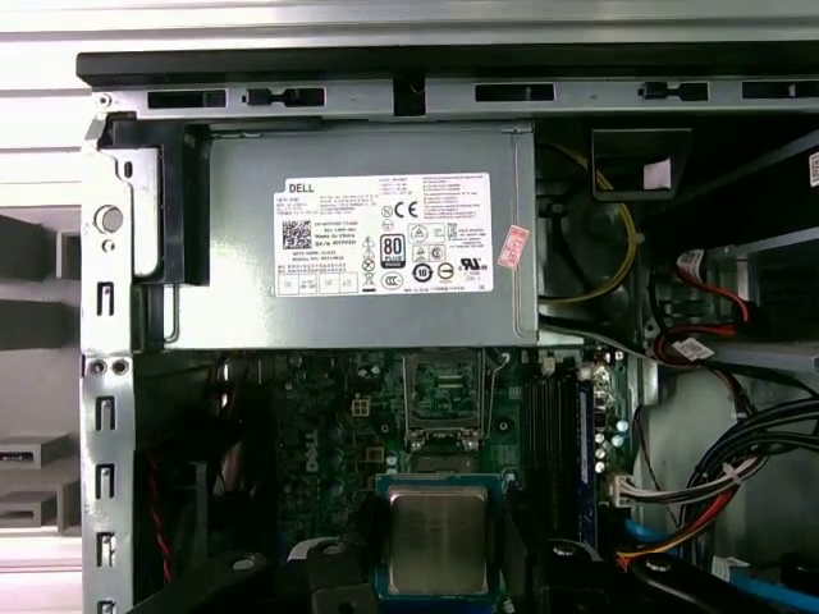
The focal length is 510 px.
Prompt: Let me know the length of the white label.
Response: Roughly 7.8 cm at its longest.

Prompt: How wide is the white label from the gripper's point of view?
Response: 4.3 cm or so.

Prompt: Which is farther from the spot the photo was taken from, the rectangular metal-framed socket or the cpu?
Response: The rectangular metal-framed socket is more distant.

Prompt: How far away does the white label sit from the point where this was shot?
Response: The white label sits about 18.1 cm away.

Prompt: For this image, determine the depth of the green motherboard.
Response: About 32.1 cm.

